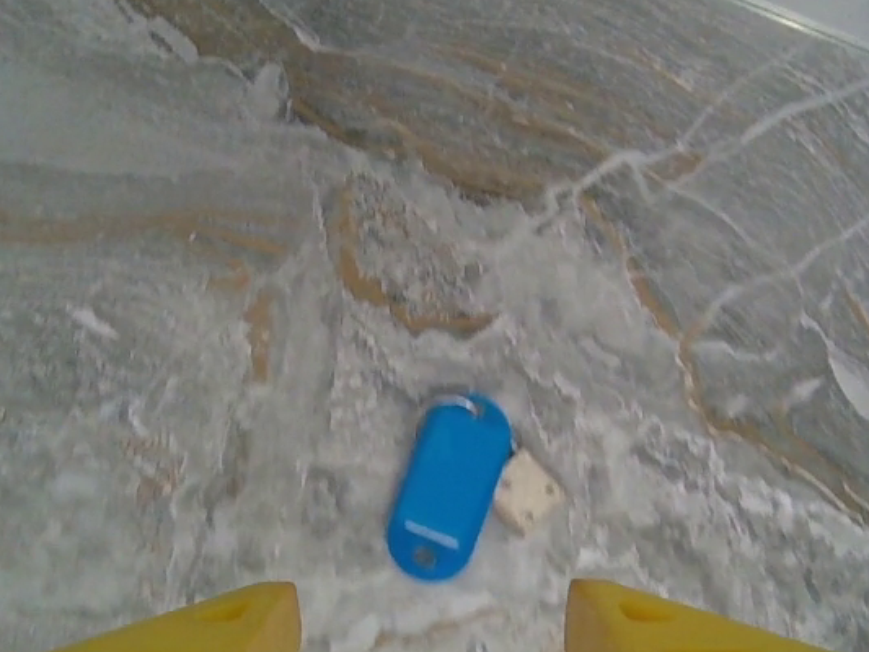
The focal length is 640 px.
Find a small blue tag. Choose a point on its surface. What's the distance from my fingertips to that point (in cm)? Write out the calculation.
Where the fingertips would meet: pixel (431, 618), depth ≈ 9.3 cm
Small blue tag: pixel (450, 486), depth ≈ 15.8 cm
Ahead = object depth - fingertip depth = 15.8 - 9.3 = 6.5 cm
Right of the fingertips ≈ 0.6 cm
Down from the fingertips ≈ -0.8 cm
Total distance = √(ahead² + right² + down²) = √(6.5² + 0.6² + (-0.8)²) = 6.6 cm
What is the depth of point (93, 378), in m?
0.154
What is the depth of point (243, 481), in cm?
15.9
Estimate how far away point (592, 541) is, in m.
0.173
